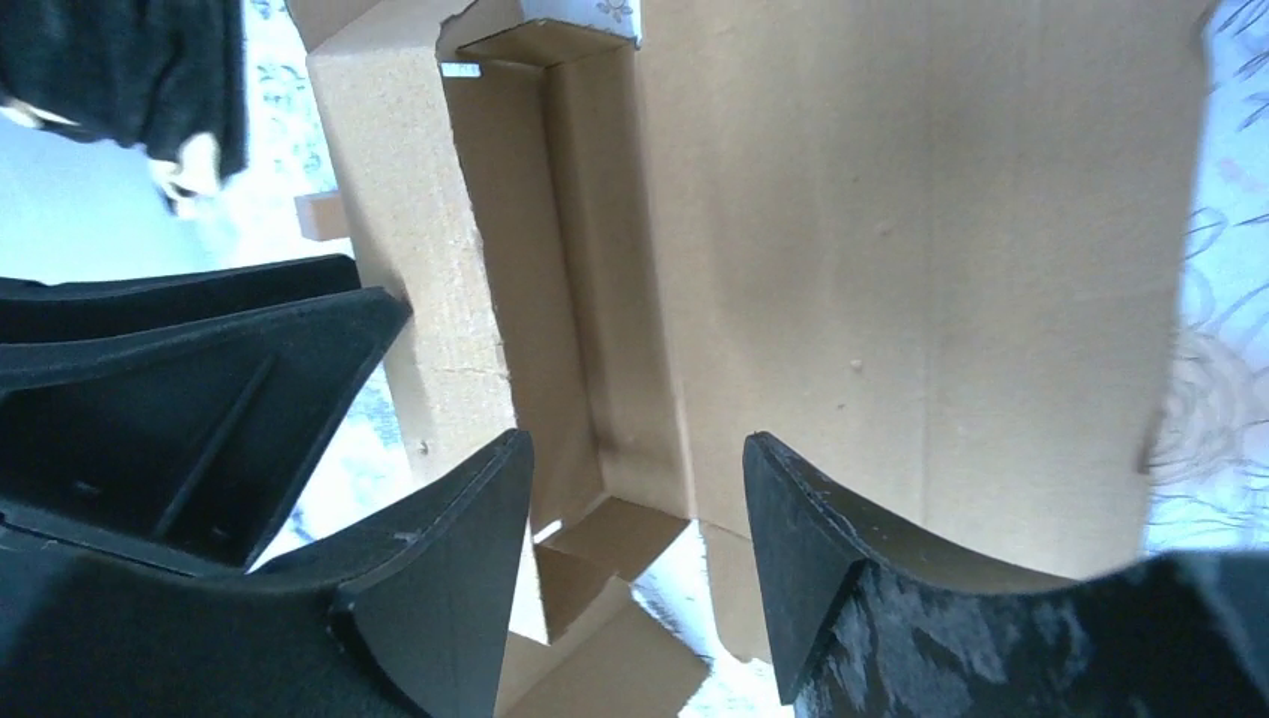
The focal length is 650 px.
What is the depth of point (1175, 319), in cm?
13.5
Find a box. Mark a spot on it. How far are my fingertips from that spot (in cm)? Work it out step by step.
Where the fingertips would meet: at (637, 446), depth ≈ 14.9 cm
Box: at (808, 225), depth ≈ 18.6 cm
Ahead = object depth - fingertip depth = 18.6 - 14.9 = 3.7 cm
Right of the fingertips ≈ 4.9 cm
Down from the fingertips ≈ -5.9 cm
Distance = √(ahead² + right² + down²) = √(3.7² + 4.9² + (-5.9)²) = 8.5 cm
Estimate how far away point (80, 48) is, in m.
0.39
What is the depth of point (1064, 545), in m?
0.17
